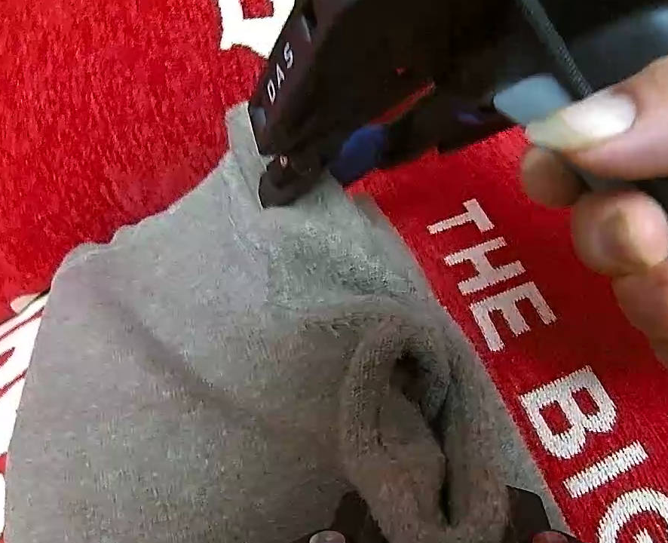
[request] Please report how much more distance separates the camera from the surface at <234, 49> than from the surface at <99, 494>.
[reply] 12.4 centimeters, approximately.
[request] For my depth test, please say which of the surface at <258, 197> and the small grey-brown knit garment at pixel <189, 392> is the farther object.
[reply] the surface at <258, 197>
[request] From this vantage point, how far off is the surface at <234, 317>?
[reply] About 18.9 centimeters from the camera.
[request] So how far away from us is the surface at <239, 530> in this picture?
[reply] Maybe 12.5 centimeters.
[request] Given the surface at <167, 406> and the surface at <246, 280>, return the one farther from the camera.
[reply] The surface at <246, 280>, I'd say.
